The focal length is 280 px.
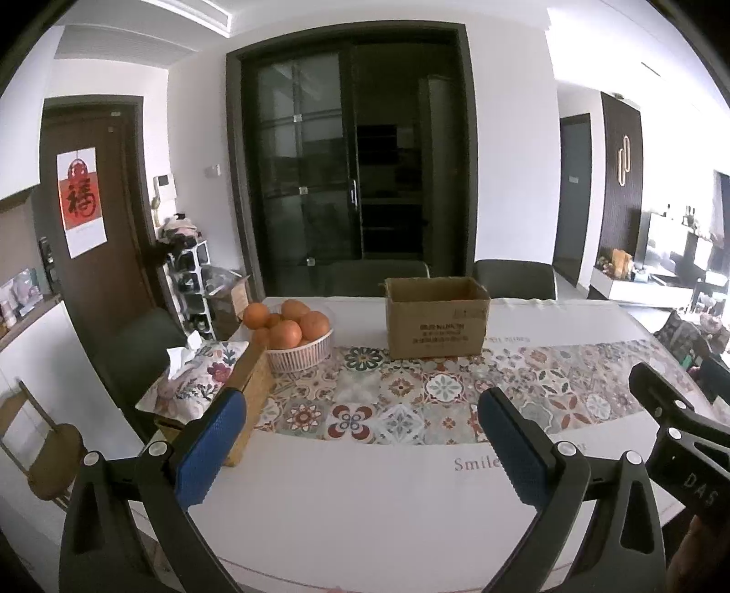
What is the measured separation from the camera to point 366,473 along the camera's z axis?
403mm

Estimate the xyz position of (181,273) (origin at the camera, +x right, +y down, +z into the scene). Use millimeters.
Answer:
(-1327, -270, 1744)

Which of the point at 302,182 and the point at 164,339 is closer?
the point at 164,339

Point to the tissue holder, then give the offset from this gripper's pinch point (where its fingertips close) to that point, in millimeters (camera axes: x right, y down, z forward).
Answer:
(200,373), offset (-277, 74, 286)

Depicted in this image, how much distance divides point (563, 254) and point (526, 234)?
6.979 ft

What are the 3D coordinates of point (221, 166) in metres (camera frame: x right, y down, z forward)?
(-0.966, -0.987, 1.573)

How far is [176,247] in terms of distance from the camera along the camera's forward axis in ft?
5.222

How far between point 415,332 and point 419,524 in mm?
405

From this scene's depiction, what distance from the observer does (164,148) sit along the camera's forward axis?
1468mm

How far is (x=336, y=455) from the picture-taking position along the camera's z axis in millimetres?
437

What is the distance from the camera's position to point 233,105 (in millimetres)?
1355

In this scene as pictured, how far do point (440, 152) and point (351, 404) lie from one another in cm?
171.3

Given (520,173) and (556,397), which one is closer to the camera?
(556,397)

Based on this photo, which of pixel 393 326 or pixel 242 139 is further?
pixel 242 139

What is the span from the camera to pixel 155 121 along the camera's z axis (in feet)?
4.232

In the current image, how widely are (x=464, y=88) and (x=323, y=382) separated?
1773mm

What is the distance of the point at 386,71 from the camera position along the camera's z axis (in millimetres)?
1366

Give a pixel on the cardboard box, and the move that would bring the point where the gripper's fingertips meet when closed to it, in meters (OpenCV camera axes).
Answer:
[436,324], offset (0.167, -0.003, 0.479)

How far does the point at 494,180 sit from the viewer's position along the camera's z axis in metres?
1.435
